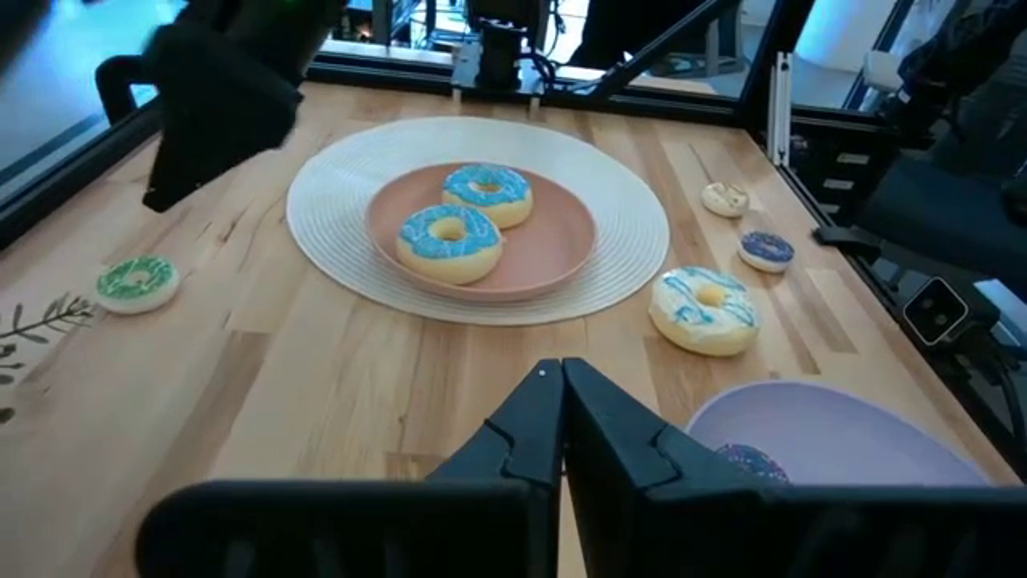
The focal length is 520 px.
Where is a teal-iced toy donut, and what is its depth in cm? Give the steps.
Position in the image: (487, 187)
Endpoints: (451, 174), (530, 209)
Size in the image = √((530 − 451)² + (209 − 174)²) = 86 px
Physical size ≈ 8.2 cm
Depth = focal length × physical size ÷ size in the image = 520 × 8.2 ÷ 86 = 49.6 cm
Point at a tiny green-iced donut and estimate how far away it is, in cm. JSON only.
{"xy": [137, 286], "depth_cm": 36.6}
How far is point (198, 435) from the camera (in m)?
0.293
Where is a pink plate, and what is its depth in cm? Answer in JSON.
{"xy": [551, 243], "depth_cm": 45.8}
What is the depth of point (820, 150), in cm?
77.1
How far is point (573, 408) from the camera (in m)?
0.085
